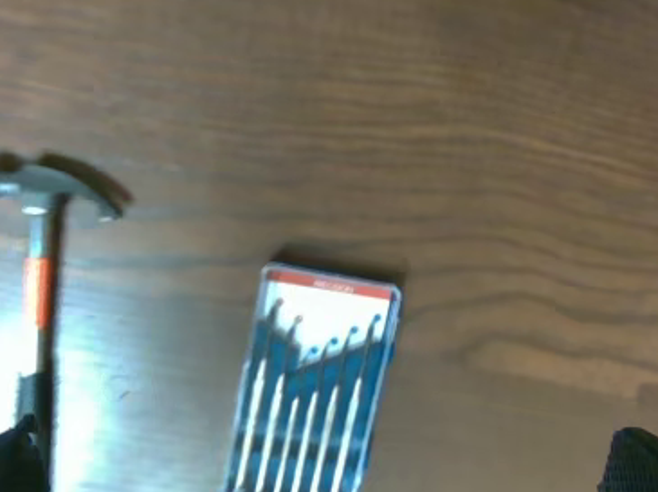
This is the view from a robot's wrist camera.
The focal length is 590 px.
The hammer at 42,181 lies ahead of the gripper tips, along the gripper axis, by 0.191 m.
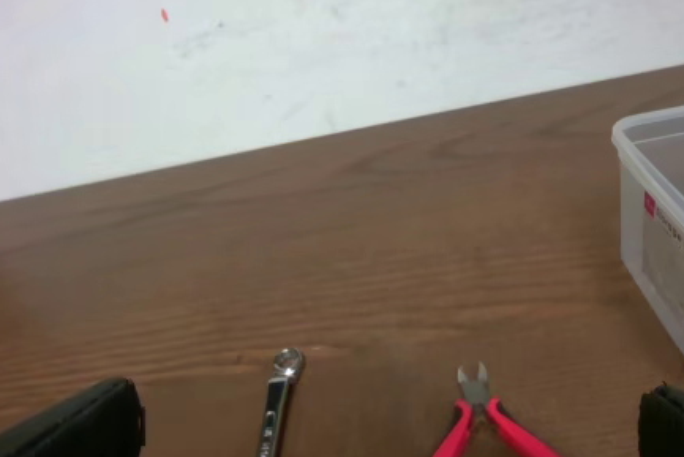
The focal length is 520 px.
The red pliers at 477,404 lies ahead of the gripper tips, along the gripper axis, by 0.139 m.
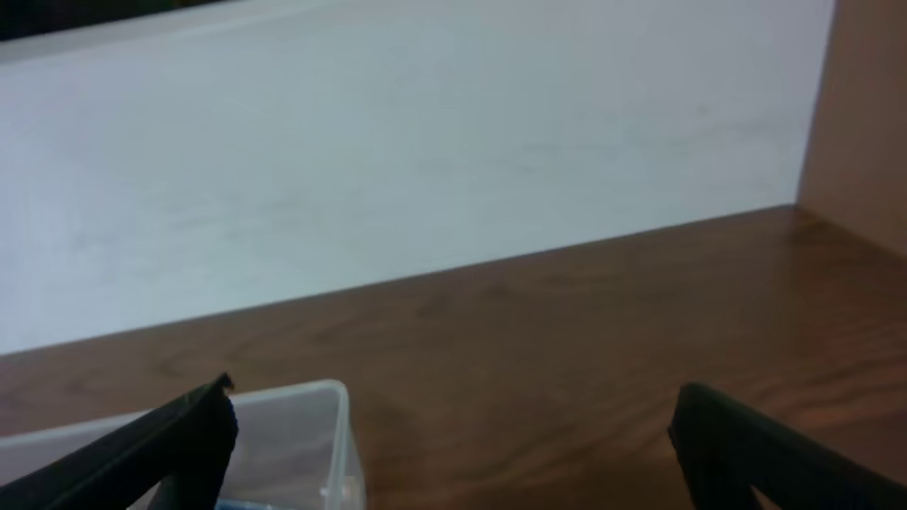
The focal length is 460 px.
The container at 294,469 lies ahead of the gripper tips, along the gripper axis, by 0.201 m.
